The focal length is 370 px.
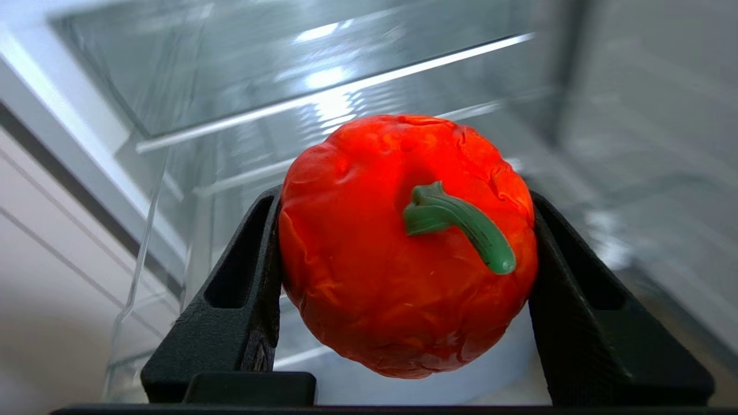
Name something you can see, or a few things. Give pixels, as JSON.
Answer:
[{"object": "green stem", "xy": [455, 222]}]

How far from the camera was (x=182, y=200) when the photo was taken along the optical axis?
1.505ft

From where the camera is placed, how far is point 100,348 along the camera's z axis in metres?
0.61

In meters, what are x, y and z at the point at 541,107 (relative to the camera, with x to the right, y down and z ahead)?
(0.209, -0.118, 0.452)

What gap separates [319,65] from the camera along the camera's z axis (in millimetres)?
391

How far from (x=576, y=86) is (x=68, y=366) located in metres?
0.86

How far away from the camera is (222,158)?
1.467 ft

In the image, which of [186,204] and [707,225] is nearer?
[707,225]

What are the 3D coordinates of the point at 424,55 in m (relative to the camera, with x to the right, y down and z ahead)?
(0.061, -0.166, 0.413)

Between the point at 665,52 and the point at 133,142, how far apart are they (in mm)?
499

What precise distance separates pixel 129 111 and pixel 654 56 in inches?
18.94

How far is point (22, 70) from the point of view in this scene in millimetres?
322

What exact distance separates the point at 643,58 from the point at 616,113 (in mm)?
60

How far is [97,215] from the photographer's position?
45.4 cm

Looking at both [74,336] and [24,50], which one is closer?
[24,50]

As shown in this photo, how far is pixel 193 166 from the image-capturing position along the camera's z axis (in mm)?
441

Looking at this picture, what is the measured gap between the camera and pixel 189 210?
0.47 meters

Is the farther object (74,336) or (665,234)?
(74,336)
